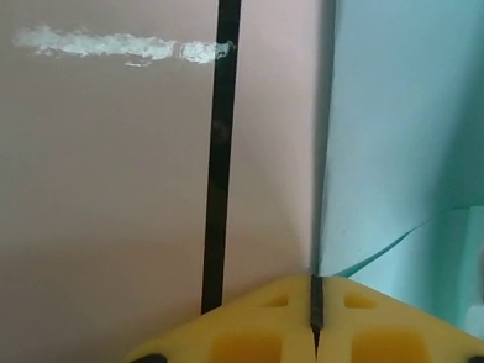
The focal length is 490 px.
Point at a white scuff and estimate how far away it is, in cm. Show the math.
Pixel: (143, 52)
Endpoints: (14, 37), (219, 58)
Size in the image = sqrt((219 - 14)^2 + (58 - 37)^2) = 206 px
Physical size ≈ 2.7 cm
Depth = focal length * physical size / size in the image = 490 * 2.7 / 206 = 6.4 cm
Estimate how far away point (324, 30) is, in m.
0.087
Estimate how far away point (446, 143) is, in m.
0.109
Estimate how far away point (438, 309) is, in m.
0.124
